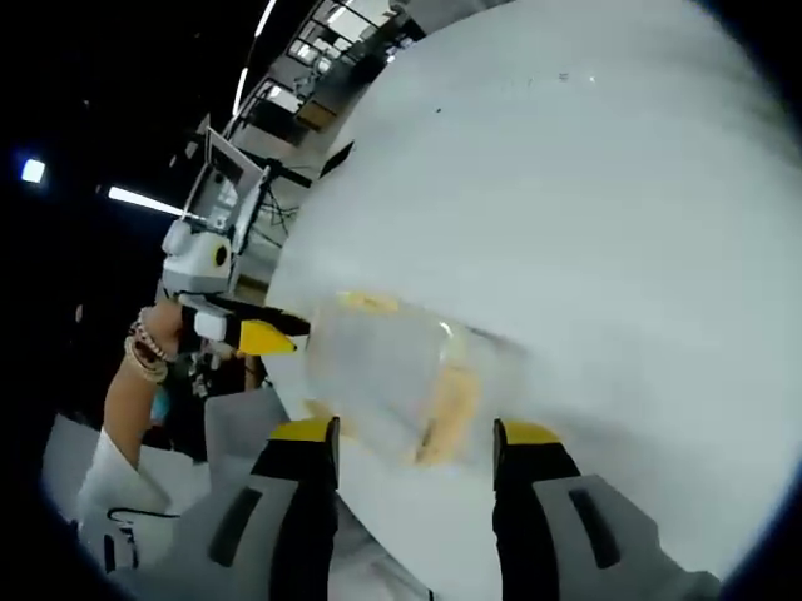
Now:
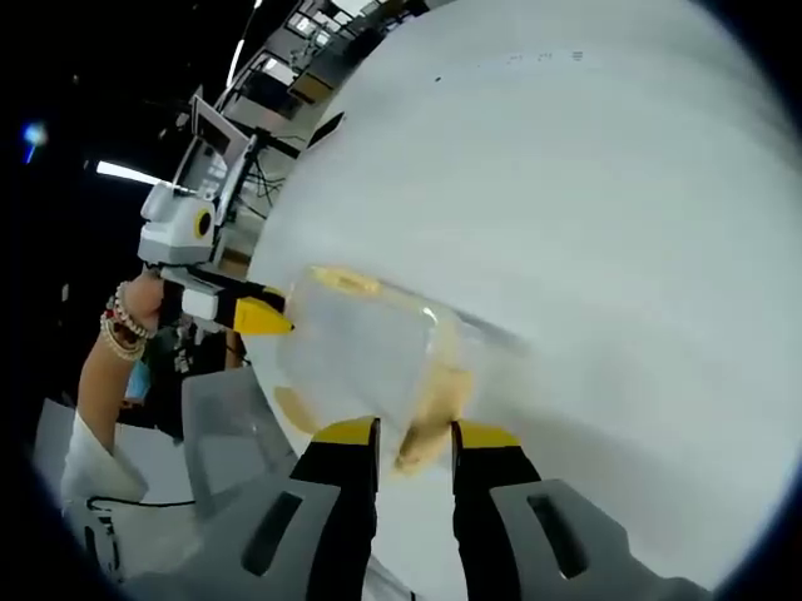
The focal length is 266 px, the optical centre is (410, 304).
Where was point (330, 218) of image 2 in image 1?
[346, 245]
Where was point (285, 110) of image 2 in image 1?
[292, 138]
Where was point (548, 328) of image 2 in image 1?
[549, 334]
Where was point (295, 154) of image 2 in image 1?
[307, 184]
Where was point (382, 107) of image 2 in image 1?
[389, 136]
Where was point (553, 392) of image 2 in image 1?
[557, 391]
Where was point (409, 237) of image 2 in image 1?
[421, 260]
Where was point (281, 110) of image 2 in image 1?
[288, 138]
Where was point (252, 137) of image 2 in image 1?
[265, 168]
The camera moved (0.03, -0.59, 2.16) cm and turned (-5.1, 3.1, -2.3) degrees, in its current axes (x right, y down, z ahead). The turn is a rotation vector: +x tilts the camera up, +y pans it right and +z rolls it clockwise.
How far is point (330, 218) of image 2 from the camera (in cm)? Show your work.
Match in image 1: (346, 245)
Lens distortion: small
Corrected for the turn = (346, 245) rotated by (5.1, -3.1, 2.3) degrees = (332, 216)
Parallax in x = 332 − 330 = 2 px, too small to triangulate
Depth ≈ 36.9 cm
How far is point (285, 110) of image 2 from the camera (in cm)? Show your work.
Match in image 1: (292, 138)
Lens distortion: too large to triangulate
Depth ≈ 370.8 cm
